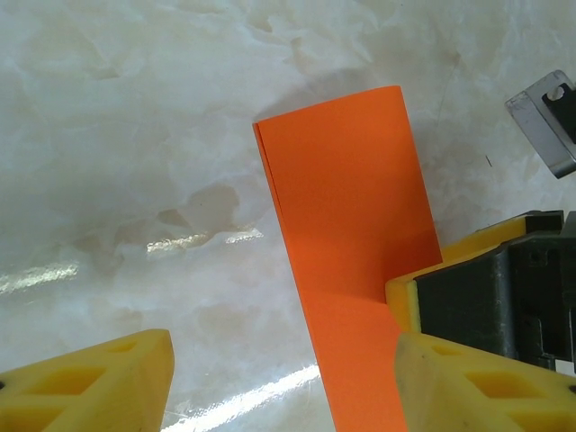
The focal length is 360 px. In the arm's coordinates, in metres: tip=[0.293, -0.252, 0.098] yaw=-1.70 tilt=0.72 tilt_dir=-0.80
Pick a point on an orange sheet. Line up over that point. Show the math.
Orange sheet: at (340, 159)
Spot straight below the gripper: (199, 304)
Error right in the image: about 0.064 m
Error up in the image: about 0.072 m
Image right, in the arm's axes = (cos(yaw), sin(yaw)) = (cos(-1.70), sin(-1.70)) = (-0.129, -0.992)
Image up, in the arm's axes = (-sin(yaw), cos(yaw)) = (0.992, -0.129)
Move = error right * image right + error up * image up = 0.064 * (-0.129, -0.992) + 0.072 * (0.992, -0.129) = (0.063, -0.073) m
Target = tip + move = (0.293, -0.252) + (0.063, -0.073) = (0.356, -0.325) m
Distance to move = sqrt(0.063^2 + (-0.073)^2) = 0.096 m
Lined up before moving (within 0.02 m)? 0.096 >= 0.02, so no
